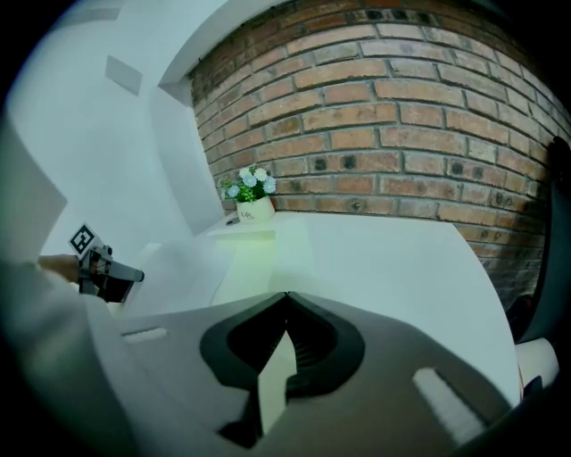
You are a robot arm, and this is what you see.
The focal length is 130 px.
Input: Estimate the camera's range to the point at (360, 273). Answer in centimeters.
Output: About 20.2 cm
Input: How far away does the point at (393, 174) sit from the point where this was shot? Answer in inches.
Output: About 10.6 in
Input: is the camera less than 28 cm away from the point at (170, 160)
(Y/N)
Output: N
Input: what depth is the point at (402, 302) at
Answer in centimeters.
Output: About 13.8 cm
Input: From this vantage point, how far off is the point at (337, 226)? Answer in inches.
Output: About 13.4 in
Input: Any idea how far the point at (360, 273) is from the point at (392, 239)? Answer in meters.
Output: About 0.127 m
